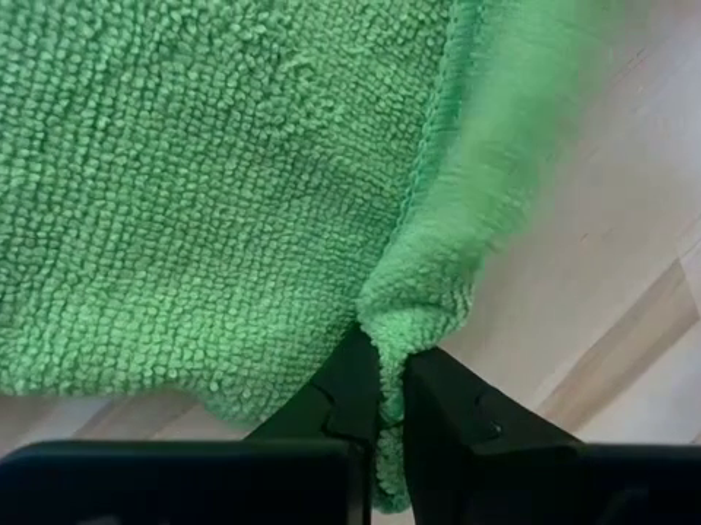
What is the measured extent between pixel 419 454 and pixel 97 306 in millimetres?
64

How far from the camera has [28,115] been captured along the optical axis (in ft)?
0.25

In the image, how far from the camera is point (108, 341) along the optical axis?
8.9cm

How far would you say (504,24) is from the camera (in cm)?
10.1

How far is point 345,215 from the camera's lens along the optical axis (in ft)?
0.34

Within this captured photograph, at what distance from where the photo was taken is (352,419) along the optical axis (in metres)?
0.06

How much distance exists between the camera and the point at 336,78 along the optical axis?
0.310 feet

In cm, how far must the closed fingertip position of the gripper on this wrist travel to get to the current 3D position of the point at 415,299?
1.6

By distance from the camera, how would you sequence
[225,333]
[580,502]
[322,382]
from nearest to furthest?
[580,502] → [322,382] → [225,333]

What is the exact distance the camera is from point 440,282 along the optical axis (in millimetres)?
99

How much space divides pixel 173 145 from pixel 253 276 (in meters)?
0.03

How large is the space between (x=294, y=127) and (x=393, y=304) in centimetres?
4.1

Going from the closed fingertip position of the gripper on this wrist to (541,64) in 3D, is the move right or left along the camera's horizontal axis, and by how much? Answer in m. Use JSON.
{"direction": "right", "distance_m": 0.032}

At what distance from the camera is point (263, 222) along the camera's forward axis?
3.84 inches

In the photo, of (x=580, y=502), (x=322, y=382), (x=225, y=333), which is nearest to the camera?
(x=580, y=502)

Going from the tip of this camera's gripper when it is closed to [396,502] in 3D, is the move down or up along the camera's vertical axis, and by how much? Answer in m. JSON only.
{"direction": "down", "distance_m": 0.029}

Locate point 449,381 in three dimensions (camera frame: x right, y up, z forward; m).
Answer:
(0.016, -0.019, 0.076)

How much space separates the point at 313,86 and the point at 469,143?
36mm

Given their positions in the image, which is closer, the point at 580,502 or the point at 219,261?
the point at 580,502

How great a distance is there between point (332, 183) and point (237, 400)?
50 millimetres

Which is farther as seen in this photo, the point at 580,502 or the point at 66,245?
the point at 66,245

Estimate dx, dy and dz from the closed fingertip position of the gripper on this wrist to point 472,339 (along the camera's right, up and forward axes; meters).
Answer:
(0.023, -0.001, 0.018)

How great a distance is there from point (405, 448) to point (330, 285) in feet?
0.12

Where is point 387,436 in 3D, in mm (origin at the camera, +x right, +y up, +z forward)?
(7, -33, 89)

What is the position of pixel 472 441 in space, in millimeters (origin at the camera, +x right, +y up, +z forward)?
(15, -22, 58)

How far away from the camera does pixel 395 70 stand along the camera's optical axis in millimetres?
100
